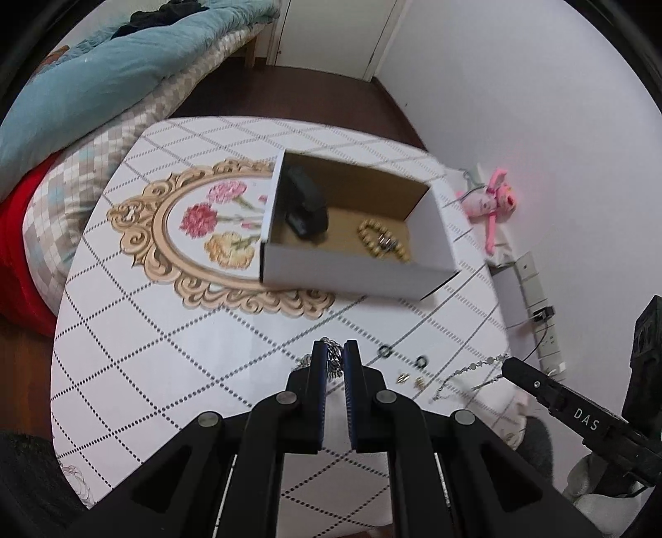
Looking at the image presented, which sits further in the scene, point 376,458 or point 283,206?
point 283,206

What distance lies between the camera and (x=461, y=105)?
85.7 centimetres

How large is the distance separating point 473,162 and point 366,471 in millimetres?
1114

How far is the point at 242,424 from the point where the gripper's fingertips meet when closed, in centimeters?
6.9

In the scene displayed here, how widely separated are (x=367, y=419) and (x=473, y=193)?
0.92 meters

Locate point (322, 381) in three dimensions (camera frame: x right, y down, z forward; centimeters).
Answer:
(-0.3, 3.7, 8.9)

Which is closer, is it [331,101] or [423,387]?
[423,387]

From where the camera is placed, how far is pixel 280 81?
4.525 ft

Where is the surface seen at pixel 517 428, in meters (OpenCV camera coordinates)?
(0.253, 0.201, 0.233)

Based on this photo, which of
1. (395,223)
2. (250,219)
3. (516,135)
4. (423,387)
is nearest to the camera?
(423,387)

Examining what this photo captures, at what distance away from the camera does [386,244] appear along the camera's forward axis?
0.29 metres

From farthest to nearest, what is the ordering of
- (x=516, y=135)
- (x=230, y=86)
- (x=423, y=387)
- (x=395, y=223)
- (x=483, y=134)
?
(x=230, y=86)
(x=483, y=134)
(x=516, y=135)
(x=395, y=223)
(x=423, y=387)

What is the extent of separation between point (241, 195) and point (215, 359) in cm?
18.7

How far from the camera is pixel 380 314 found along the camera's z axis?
0.25 m

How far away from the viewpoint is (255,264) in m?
0.24

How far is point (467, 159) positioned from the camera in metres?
0.90

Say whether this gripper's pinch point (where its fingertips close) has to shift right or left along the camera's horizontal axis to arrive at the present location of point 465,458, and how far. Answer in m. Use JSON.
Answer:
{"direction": "right", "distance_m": 0.036}

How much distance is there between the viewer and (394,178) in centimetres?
26.2

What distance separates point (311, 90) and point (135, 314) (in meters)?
1.82

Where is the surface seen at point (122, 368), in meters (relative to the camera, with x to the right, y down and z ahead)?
(-0.187, 0.078, 0.158)

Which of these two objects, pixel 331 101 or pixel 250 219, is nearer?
pixel 250 219

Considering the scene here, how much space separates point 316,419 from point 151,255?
240 millimetres

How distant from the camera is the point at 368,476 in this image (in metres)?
0.18

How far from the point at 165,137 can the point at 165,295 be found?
280mm

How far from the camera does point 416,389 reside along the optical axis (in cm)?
22.6

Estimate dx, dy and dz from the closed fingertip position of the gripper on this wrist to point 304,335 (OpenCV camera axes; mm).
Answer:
(-25, 14, 92)

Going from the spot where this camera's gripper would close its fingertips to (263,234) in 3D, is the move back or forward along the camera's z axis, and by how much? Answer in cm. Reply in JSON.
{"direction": "forward", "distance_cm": 4.5}
